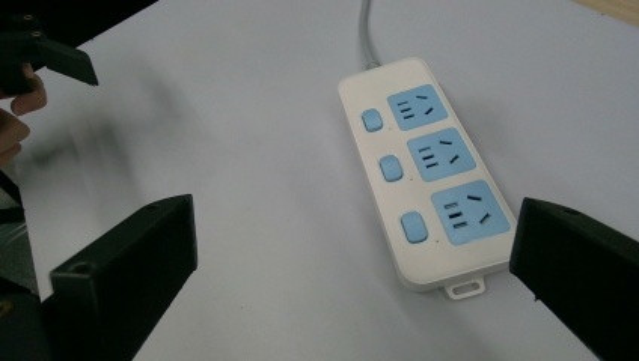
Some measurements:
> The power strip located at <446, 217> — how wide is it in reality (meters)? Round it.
That'd be about 0.07 m.
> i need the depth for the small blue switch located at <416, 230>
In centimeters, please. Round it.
Roughly 19 cm.
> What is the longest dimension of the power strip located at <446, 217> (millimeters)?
It's 174 mm long.
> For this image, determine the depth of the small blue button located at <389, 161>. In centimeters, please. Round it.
Its depth is about 21 cm.
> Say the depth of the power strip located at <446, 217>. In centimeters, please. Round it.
Roughly 19 cm.
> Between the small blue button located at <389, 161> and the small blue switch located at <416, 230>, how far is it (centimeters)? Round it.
Straight line: 5 cm.
